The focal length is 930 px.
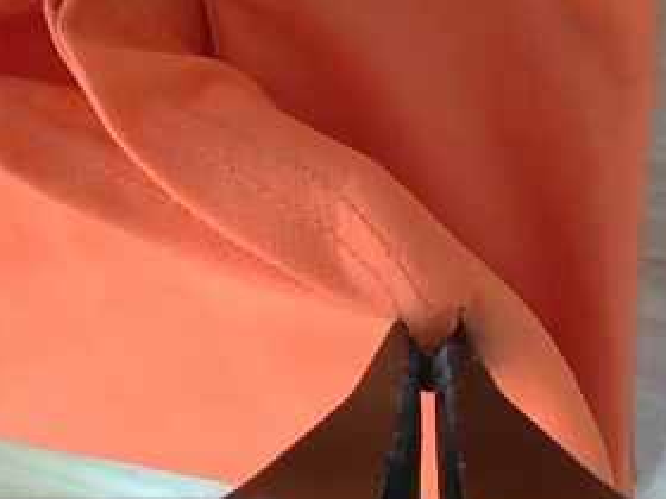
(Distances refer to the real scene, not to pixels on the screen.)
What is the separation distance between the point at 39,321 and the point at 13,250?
2.7 centimetres

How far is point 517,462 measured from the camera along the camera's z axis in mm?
88

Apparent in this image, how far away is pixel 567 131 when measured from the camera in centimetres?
19.9

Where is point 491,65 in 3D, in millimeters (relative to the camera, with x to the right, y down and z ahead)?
(35, -40, 199)

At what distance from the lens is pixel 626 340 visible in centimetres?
22.4

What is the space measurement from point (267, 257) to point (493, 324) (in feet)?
0.128

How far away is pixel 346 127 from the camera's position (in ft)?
0.721

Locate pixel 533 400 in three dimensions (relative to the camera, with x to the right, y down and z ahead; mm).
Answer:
(33, 25, 149)

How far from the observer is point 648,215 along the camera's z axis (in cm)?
21.7

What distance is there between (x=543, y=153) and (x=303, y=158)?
7.5cm

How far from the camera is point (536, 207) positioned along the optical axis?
0.689 feet

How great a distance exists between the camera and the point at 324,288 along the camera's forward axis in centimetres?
14.7

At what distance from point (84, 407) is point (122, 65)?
0.427 feet

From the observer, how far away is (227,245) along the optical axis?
16.7 cm

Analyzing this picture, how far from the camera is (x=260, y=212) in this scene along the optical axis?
15.0 centimetres

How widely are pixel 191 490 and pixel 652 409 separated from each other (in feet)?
0.566

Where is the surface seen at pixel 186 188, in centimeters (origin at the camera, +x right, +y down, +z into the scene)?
(-2.4, -1.0, 15.7)
